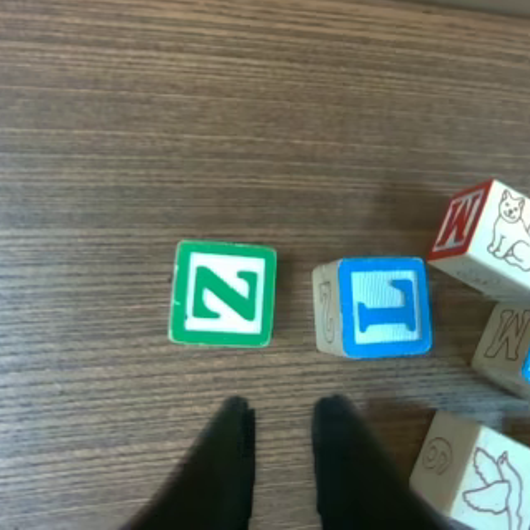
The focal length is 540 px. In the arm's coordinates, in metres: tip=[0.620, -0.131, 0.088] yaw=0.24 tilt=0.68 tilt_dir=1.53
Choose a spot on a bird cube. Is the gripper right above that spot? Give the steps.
Bird cube: at (479, 474)
Going straight down, the gripper lands at: (227, 380)
Error right in the image: about 0.077 m
Error up in the image: about -0.026 m
Image right, in the arm's axes = (cos(yaw), sin(yaw)) = (cos(0.24), sin(0.24)) = (0.971, 0.238)
Image up, in the arm's axes = (-sin(yaw), cos(yaw)) = (-0.238, 0.971)
Move = error right * image right + error up * image up = 0.077 * (0.971, 0.238) + (-0.026) * (-0.238, 0.971) = (0.081, -0.007) m
Goal = tip + move = (0.620, -0.131) + (0.081, -0.007) = (0.701, -0.138) m
Length of the move = sqrt(0.081^2 + (-0.007)^2) = 0.081 m
Lined up (within 0.02 m)? 0.081 >= 0.02, so no
